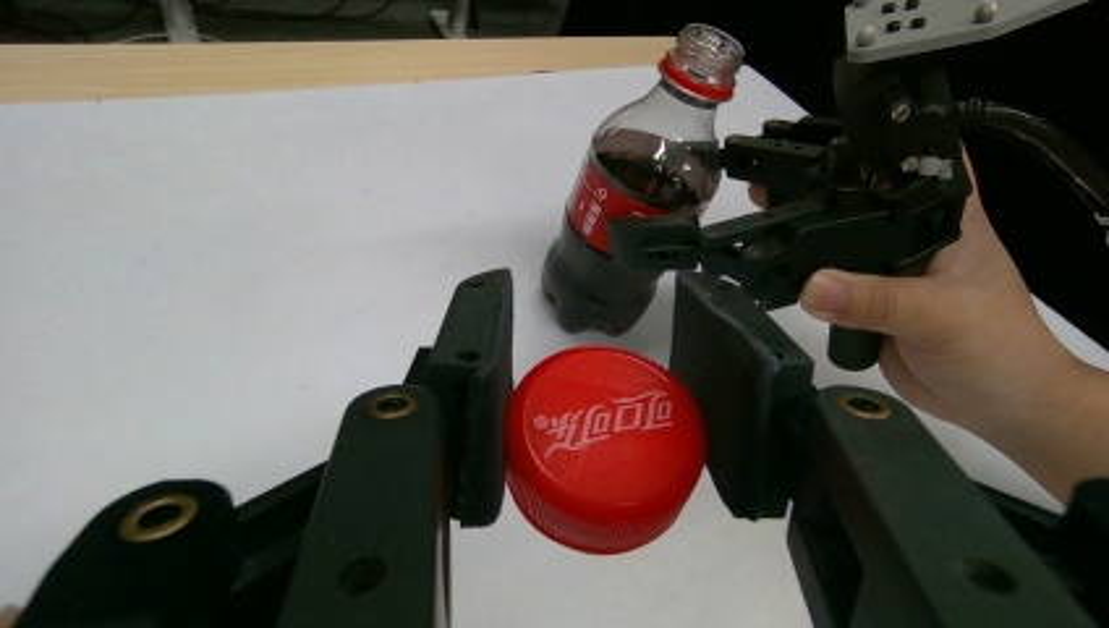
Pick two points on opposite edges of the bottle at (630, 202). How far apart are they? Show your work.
Physical size ≈ 15.6 cm
Edges: (559, 323), (729, 38)
Apparent size = √((729 − 559)² + (323 − 38)²) = 332 px
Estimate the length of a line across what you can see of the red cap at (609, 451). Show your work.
Physical size ≈ 3.0 cm
Edges: (508, 451), (704, 451)
Apparent size = 704 − 508 = 196 px
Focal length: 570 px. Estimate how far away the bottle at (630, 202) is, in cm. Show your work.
Depth = focal length × physical size ÷ apparent size = 570 × 15.6 ÷ 332 = 26.8 cm
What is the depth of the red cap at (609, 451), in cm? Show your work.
Depth = focal length × physical size ÷ apparent size = 570 × 3.0 ÷ 196 = 8.7 cm
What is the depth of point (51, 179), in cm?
27.6
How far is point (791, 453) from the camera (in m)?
0.080
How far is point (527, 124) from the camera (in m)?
0.428
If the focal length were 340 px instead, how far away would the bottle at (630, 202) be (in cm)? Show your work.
Depth = focal length × physical size ÷ apparent size = 340 × 15.6 ÷ 332 = 16.0 cm
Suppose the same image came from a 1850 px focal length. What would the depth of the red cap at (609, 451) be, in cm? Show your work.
Depth = focal length × physical size ÷ apparent size = 1850 × 3.0 ÷ 196 = 28.3 cm
